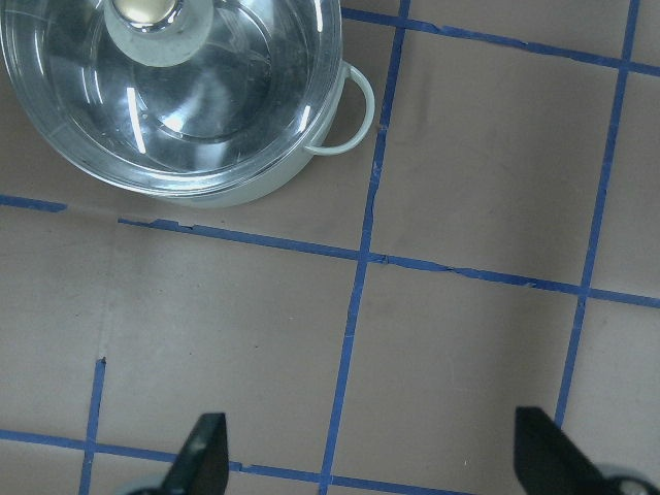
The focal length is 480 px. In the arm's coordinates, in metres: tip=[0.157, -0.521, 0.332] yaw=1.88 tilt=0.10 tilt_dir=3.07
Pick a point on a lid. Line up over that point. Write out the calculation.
Lid: at (168, 97)
Going straight down, the gripper lands at: (333, 304)
Offset right in the picture: about -0.141 m
Offset up in the picture: about 0.188 m
Picture right, in the arm's axes = (cos(yaw), sin(yaw)) = (cos(1.88), sin(1.88)) = (-0.304, 0.953)
Picture up, in the arm's axes = (-sin(yaw), cos(yaw)) = (-0.953, -0.304)
Move = offset right * picture right + offset up * picture up = -0.141 * (-0.304, 0.953) + 0.188 * (-0.953, -0.304) = (-0.136, -0.192) m
Target = tip + move = (0.157, -0.521) + (-0.136, -0.192) = (0.021, -0.713) m
Length of the move = sqrt((-0.136)^2 + (-0.192)^2) = 0.235 m
Lined up already (within 0.02 m)? 0.235 >= 0.02, so no
